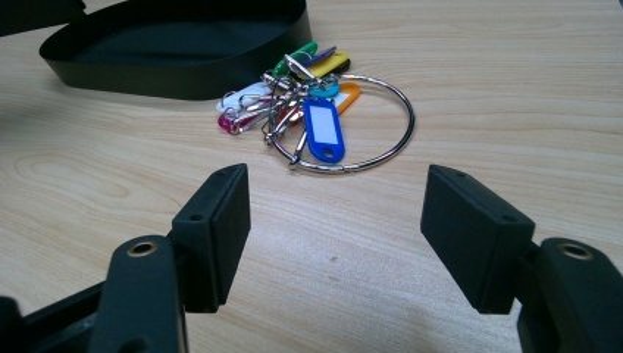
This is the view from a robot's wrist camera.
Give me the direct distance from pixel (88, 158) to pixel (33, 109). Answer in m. 0.131
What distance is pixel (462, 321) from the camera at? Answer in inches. 4.5
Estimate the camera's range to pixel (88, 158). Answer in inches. 8.9
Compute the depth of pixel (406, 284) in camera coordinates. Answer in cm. 12.7
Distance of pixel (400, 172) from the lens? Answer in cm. 16.7
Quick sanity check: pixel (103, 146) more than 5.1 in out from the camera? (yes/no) yes
